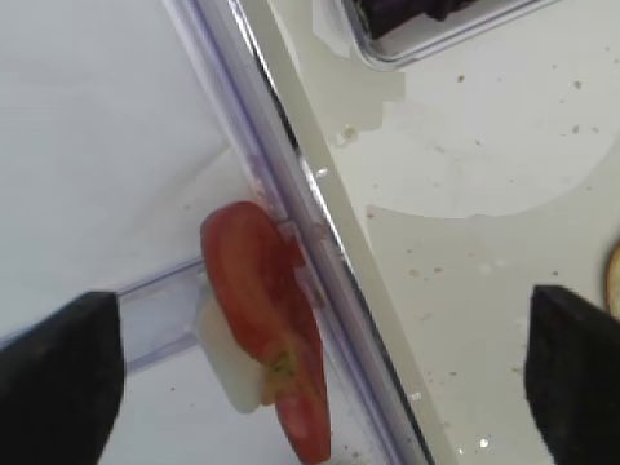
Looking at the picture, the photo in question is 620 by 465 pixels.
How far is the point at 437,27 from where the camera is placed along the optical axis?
0.694 feet

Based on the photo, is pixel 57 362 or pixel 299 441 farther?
pixel 299 441

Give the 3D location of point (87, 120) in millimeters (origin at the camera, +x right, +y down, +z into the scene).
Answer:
(-79, -40, 225)

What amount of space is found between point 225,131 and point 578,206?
13.9cm

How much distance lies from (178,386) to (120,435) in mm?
34

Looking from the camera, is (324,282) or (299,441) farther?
(324,282)

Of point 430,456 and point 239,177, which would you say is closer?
point 239,177

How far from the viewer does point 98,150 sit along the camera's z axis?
0.753 feet

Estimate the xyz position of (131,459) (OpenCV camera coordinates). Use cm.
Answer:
(-7.6, 9.6, 28.0)

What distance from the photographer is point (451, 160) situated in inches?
9.29

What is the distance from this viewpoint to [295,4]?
212 millimetres

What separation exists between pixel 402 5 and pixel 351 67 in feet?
0.108

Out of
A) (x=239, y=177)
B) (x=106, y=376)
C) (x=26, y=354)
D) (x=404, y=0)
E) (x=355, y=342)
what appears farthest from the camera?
(x=355, y=342)

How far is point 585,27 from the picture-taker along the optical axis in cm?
22.0

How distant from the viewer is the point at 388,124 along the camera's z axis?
0.230m

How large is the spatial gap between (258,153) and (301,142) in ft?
0.054

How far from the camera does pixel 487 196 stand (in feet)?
0.795

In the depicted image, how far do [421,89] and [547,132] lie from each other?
51mm

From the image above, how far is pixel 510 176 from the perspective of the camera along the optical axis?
240 mm

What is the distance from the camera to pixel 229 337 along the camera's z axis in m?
0.197

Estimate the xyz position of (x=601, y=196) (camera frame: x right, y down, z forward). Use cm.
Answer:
(11.3, -1.4, 24.4)

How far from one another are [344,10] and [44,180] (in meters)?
0.124

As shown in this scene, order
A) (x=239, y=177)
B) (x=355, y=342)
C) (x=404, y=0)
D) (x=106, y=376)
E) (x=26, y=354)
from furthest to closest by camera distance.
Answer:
(x=355, y=342)
(x=239, y=177)
(x=404, y=0)
(x=106, y=376)
(x=26, y=354)
